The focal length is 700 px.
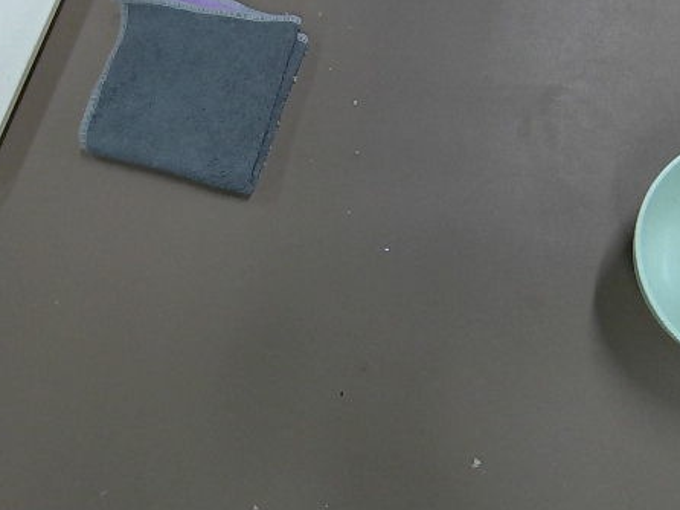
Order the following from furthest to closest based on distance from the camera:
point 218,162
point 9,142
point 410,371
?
1. point 9,142
2. point 218,162
3. point 410,371

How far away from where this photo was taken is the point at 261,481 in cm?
43.4

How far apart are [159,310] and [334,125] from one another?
16.4 centimetres

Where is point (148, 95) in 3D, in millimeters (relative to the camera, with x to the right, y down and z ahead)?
(-128, -107, 480)

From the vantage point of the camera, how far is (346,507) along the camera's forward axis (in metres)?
0.424

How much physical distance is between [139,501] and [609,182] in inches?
13.73

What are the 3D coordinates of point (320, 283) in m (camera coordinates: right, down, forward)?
(-0.012, 0.018, 0.450)

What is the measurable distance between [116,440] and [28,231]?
0.495 feet

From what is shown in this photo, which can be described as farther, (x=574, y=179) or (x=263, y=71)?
(x=263, y=71)

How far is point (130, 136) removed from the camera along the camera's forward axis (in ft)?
1.559

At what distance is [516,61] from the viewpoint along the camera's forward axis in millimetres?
456

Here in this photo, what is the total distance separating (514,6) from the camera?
0.463 meters

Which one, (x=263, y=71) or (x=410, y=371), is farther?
(x=263, y=71)

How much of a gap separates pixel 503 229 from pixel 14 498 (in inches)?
13.53

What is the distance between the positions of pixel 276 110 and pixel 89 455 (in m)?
0.246

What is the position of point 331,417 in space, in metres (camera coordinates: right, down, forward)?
(-0.005, 0.098, 0.435)

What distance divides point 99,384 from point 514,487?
0.262 metres

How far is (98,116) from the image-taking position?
0.479m

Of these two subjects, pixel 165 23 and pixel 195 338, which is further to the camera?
pixel 165 23

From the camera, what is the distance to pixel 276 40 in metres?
0.471

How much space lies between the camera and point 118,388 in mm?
457

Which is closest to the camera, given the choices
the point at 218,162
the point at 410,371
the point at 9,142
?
the point at 410,371

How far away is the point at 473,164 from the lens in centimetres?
44.8
